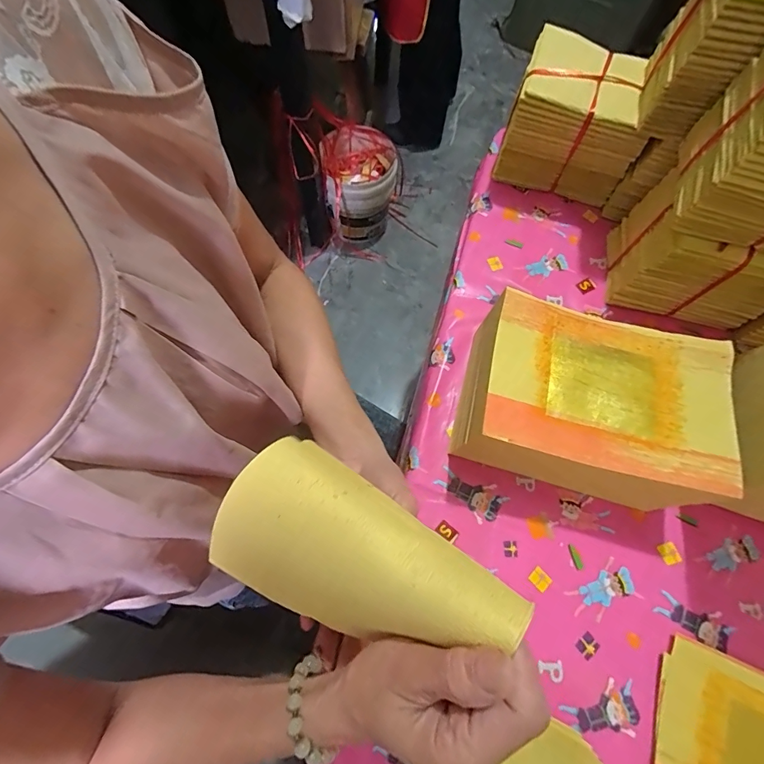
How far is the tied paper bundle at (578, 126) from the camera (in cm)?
55.8
